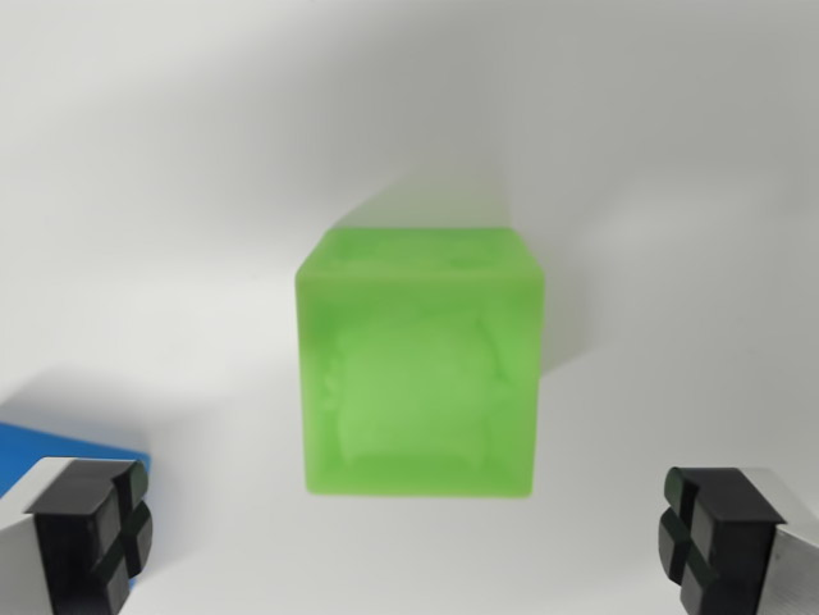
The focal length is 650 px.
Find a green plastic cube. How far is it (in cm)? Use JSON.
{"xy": [422, 319], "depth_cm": 13.7}
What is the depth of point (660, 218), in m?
0.184
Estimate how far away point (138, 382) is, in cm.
20.0
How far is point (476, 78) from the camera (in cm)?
17.4
